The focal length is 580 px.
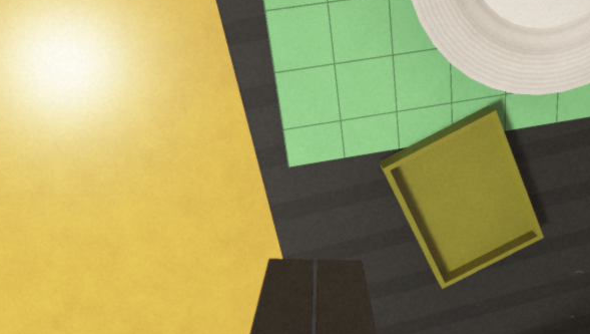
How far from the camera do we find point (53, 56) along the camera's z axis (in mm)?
1211

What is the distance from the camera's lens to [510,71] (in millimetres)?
397

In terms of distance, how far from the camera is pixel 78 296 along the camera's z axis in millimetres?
1432

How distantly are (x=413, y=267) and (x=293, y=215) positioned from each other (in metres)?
0.112

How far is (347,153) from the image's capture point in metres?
0.422

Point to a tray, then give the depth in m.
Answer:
(464, 197), 0.443 m

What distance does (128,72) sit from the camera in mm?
1239

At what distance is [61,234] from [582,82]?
1.233 metres

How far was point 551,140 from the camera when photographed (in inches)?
17.22

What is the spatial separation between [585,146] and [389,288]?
193 millimetres

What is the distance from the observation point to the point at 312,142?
41.5 cm

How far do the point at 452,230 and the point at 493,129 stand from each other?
87mm

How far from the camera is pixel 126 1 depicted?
118.4 cm

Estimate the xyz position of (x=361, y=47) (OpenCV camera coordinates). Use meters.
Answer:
(0.045, -0.082, 0.392)

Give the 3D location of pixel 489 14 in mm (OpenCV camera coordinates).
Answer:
(133, -104, 387)
